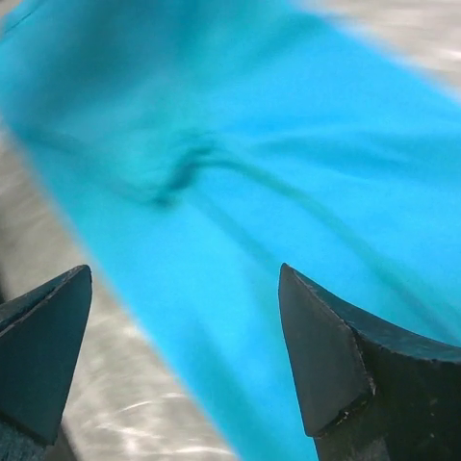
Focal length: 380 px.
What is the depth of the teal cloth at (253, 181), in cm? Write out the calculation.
Real span ≈ 23.6 cm
Edge pixels: (111, 282), (409, 71)
Apparent span = √((409 − 111)² + (282 − 71)²) = 365 px
Distance from the camera = focal length × real span ÷ apparent span = 380 × 23.6 ÷ 365 = 24.6 cm
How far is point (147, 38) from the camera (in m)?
0.283
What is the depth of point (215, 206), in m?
0.252
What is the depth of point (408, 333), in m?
0.083
